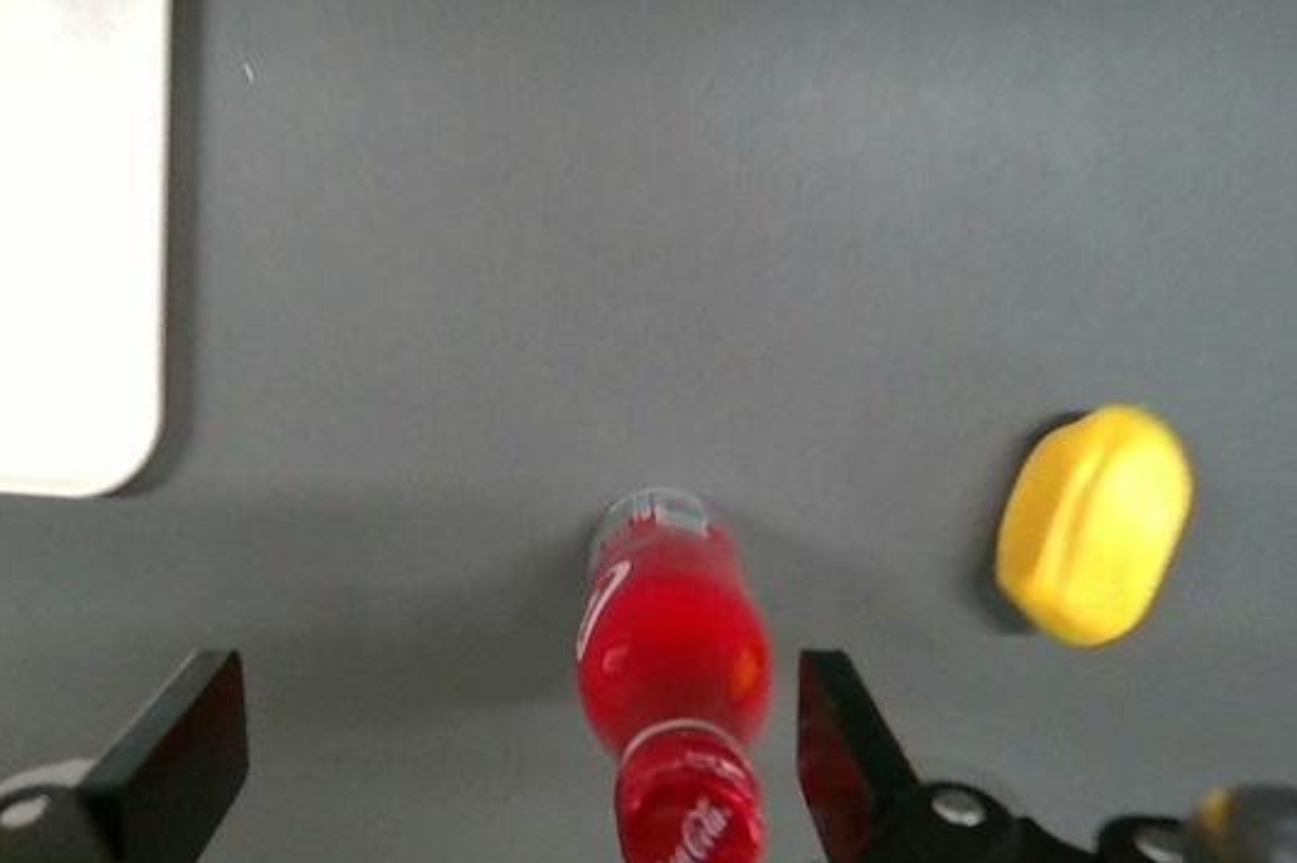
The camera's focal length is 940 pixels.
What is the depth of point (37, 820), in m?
0.099
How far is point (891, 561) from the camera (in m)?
0.355
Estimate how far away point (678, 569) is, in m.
0.266
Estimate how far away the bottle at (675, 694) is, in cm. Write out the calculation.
Real size: about 4.7 cm
Endpoints: (581, 694), (769, 694)
Apparent size = 769 - 581 = 188 px
Distance = focal length * real size / apparent size = 940 * 4.7 / 188 = 23.5 cm
